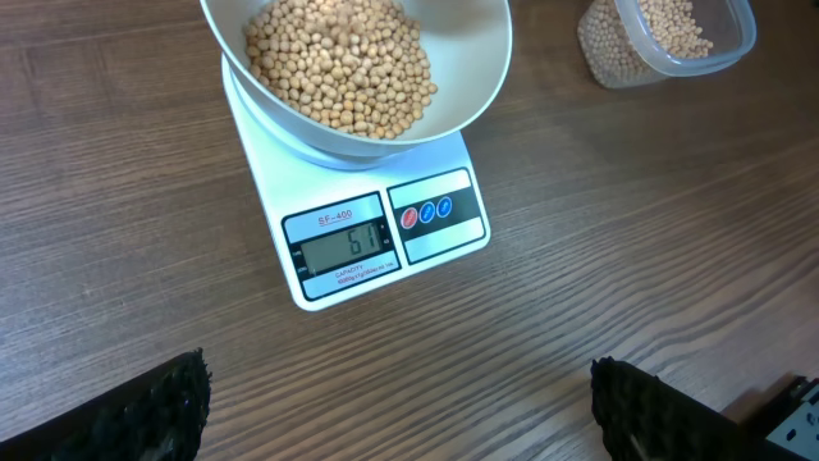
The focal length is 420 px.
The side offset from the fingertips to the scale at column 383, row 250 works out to 1.9 cm left.
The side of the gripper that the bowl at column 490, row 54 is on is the right.
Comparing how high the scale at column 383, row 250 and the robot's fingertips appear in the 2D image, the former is higher.
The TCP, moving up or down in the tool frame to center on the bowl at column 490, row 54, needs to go 5.8 cm up.
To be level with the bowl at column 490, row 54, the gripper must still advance 19.7 cm.
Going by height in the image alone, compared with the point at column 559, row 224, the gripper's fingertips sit lower.
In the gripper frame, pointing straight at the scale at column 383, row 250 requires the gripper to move down.
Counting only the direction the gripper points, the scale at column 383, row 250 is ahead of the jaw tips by 17.6 cm.
